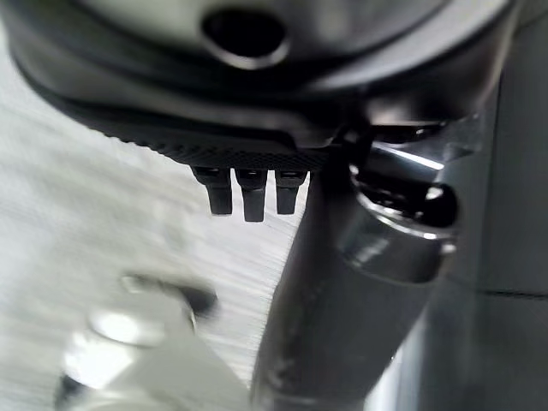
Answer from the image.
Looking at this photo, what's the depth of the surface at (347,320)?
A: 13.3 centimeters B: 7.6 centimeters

B

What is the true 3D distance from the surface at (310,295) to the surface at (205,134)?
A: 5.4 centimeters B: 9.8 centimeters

A

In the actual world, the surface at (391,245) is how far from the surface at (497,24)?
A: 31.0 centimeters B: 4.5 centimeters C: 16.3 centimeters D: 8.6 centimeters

B

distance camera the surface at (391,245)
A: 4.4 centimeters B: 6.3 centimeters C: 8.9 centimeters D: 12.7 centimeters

B

